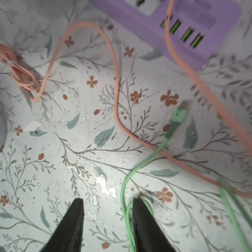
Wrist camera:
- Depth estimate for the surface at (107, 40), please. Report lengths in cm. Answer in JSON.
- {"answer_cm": 17.7}
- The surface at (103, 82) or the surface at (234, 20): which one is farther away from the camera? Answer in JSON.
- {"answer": "surface at (103, 82)"}
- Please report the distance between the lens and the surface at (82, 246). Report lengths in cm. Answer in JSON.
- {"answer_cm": 18.3}
